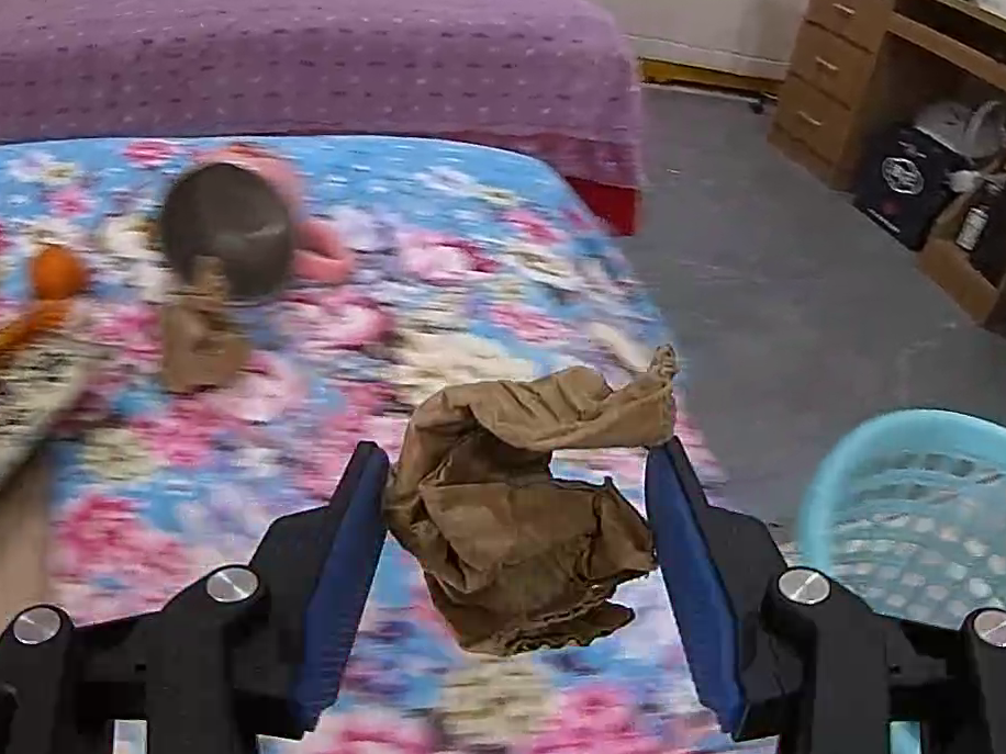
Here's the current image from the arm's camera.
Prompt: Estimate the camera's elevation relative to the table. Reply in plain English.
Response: It's 0.218 metres up.

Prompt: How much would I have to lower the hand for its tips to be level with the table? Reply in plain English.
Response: The tips are 0.112 metres up.

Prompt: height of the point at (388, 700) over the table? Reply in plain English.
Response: Its height is 0.000 metres.

